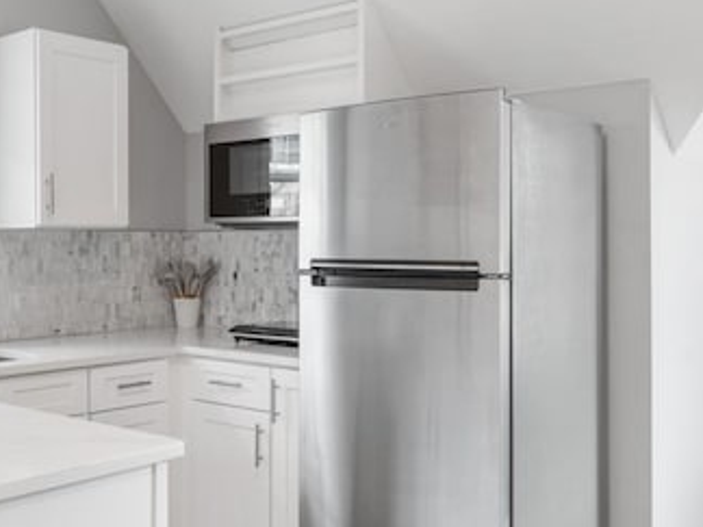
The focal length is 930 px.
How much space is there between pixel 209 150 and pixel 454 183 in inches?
54.3

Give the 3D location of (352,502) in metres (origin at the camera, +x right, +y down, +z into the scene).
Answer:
(0.00, 0.73, 2.91)

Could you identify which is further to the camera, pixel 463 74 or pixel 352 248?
pixel 463 74

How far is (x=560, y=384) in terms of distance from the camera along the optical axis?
9.85ft

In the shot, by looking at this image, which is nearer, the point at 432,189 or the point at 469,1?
the point at 432,189

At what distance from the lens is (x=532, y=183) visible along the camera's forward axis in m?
2.81

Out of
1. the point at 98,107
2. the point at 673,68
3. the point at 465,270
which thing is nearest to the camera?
the point at 465,270

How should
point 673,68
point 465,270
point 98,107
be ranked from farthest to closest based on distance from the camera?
point 98,107 → point 673,68 → point 465,270

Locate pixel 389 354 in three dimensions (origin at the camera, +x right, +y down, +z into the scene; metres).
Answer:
(0.11, 0.27, 2.82)

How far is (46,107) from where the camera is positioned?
140 inches

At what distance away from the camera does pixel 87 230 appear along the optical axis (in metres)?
4.11

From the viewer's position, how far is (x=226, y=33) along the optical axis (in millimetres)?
3818

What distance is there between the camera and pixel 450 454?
273 centimetres

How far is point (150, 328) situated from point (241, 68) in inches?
53.4

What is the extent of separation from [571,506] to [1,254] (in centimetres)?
239

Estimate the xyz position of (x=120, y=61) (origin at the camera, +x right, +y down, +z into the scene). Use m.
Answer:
(-0.99, -0.87, 3.88)

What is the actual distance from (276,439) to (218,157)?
117 cm

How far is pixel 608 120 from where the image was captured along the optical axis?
333 centimetres

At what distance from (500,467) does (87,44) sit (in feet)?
7.71

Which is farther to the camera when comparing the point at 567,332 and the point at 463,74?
the point at 463,74

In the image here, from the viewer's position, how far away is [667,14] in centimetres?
304

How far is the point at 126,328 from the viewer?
4.30 m

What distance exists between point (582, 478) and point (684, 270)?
0.90 m
